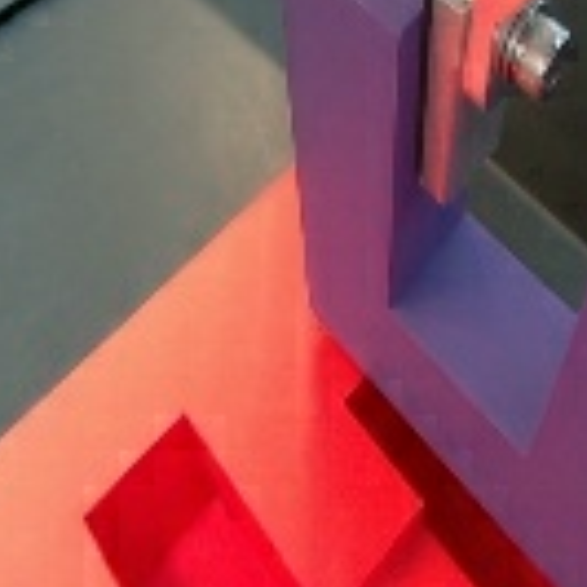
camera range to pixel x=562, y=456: 140 mm.
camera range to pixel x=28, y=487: 197 mm.
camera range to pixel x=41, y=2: 382 mm.
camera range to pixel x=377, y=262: 162 mm.
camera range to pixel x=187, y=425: 205 mm.
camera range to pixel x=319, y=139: 153 mm.
